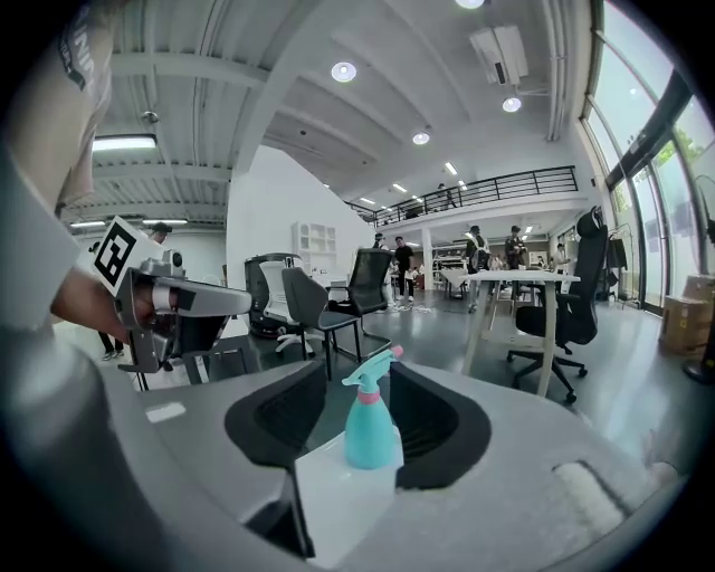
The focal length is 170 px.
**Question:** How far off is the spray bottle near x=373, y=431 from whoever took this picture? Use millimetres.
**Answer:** 195 mm.

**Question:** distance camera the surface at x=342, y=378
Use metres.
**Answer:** 1.115 m.

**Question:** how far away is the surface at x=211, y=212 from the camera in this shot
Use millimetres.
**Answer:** 3156 mm.

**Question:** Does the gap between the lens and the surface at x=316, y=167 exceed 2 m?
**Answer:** Yes.

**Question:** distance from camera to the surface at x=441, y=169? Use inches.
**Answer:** 219.4 in.

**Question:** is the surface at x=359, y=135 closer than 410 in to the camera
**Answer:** Yes.

